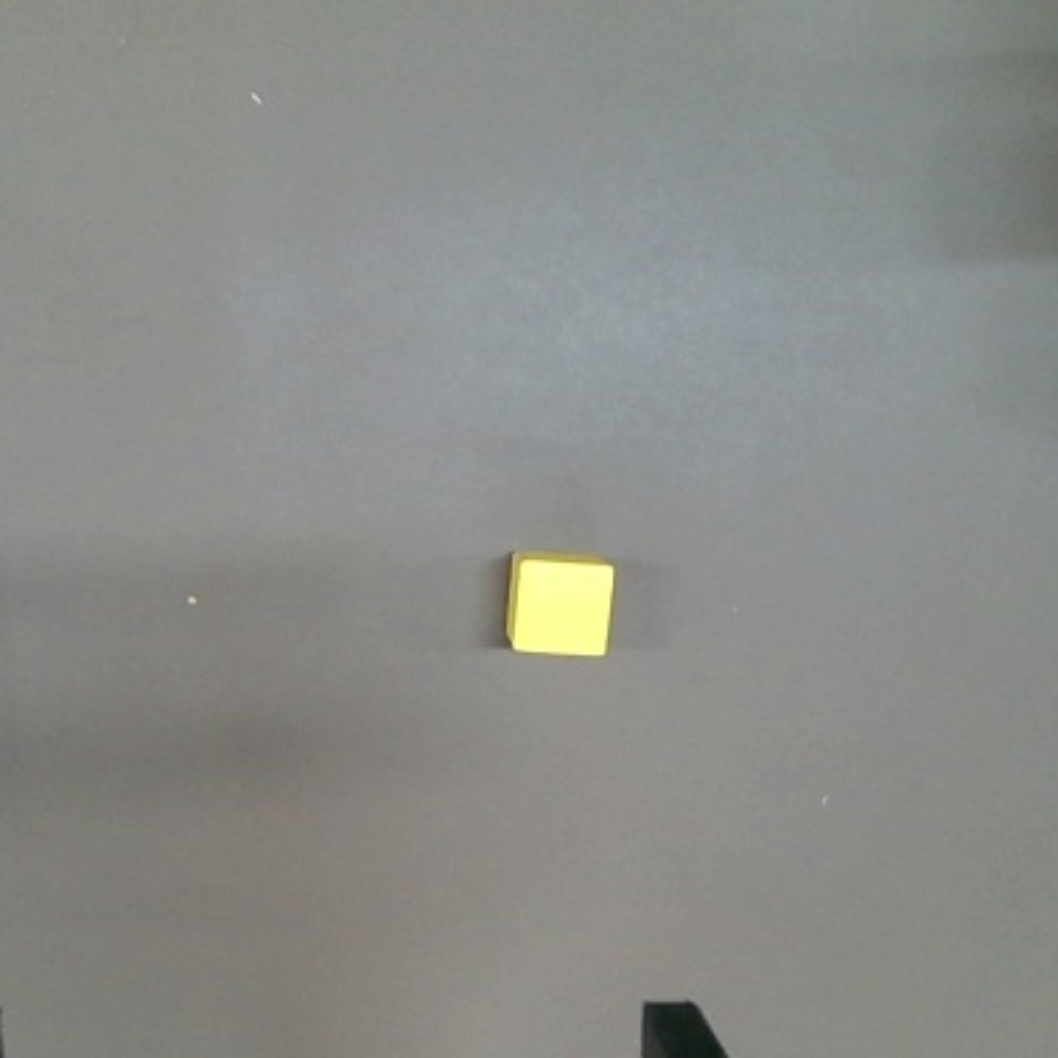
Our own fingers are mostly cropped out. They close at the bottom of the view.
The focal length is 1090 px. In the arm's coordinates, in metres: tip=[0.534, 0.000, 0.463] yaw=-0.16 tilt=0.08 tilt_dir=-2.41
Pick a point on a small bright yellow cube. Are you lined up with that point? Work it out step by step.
Small bright yellow cube: at (561, 597)
Going straight down, the gripper lands at: (409, 590)
Error right in the picture: about 0.082 m
Error up in the picture: about 0.002 m
Picture right, in the arm's axes = (cos(yaw), sin(yaw)) = (cos(-0.16), sin(-0.16)) = (0.987, -0.159)
Picture up, in the arm's axes = (-sin(yaw), cos(yaw)) = (0.159, 0.987)
Move = error right * picture right + error up * picture up = 0.082 * (0.987, -0.159) + 0.002 * (0.159, 0.987) = (0.081, -0.011) m
New position = tip + move = (0.534, 0.000) + (0.081, -0.011) = (0.615, -0.011) m
Length of the move = sqrt(0.081^2 + (-0.011)^2) = 0.082 m
Lined up (within 0.02 m)? 0.082 >= 0.02, so no
